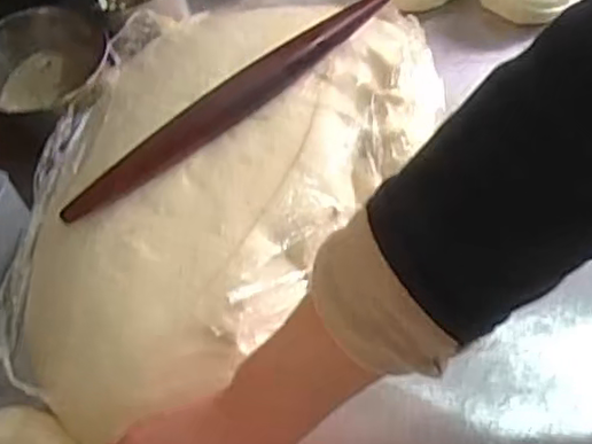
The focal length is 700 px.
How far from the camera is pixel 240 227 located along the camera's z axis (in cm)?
55.7

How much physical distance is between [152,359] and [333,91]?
280mm

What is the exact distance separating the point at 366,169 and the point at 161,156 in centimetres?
17.4

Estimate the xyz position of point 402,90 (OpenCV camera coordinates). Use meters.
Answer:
(0.096, -0.119, 0.632)

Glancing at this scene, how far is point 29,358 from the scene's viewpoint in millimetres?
553

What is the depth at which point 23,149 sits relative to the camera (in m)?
0.72

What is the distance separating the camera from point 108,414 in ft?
1.66

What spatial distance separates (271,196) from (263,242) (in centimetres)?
4.0

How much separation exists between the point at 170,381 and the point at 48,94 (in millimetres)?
365

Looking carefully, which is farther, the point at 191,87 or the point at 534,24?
the point at 534,24

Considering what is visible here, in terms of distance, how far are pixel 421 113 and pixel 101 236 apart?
0.972 ft

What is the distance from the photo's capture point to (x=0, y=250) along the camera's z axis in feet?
1.90

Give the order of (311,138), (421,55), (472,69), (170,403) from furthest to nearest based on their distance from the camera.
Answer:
(472,69)
(421,55)
(311,138)
(170,403)

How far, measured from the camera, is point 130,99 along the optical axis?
62.0 centimetres

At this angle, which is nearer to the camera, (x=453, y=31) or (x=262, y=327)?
(x=262, y=327)

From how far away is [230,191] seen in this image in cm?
57.3

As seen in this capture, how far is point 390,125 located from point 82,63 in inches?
13.16

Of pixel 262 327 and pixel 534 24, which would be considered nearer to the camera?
pixel 262 327

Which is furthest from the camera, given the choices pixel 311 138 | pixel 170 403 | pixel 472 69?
pixel 472 69

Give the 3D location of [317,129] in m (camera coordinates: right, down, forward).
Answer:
(0.017, -0.076, 0.573)

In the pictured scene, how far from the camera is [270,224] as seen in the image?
55.4 cm

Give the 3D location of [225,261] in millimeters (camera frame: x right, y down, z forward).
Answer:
(-54, 30, 545)

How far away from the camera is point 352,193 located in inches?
23.34
